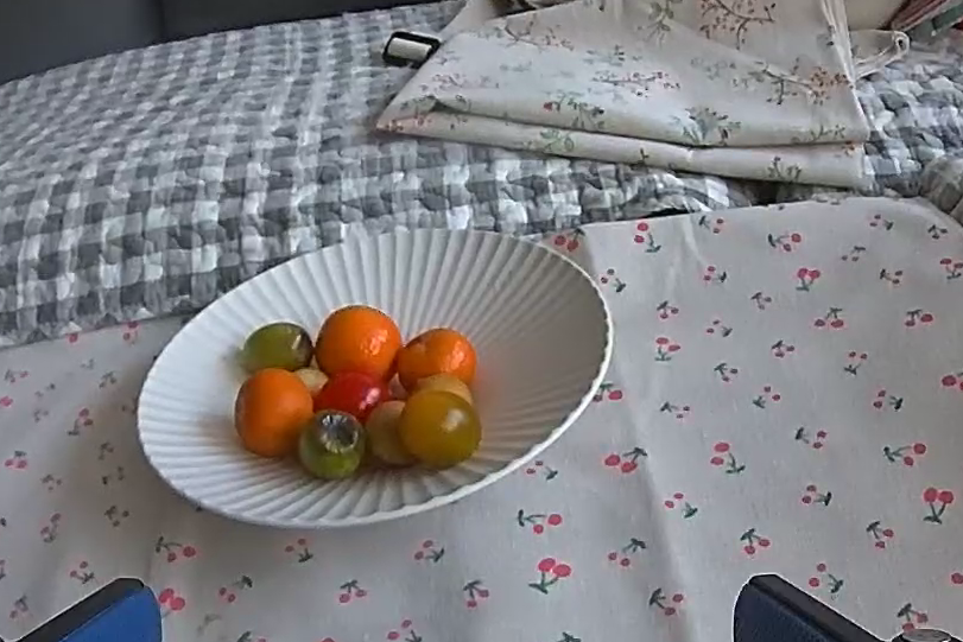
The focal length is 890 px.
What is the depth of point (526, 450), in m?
0.324
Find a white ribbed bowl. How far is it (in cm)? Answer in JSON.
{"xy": [544, 312], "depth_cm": 41.2}
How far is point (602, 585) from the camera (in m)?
0.316
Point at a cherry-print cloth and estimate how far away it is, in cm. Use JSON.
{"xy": [805, 407], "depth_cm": 36.5}
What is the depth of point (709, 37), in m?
0.590
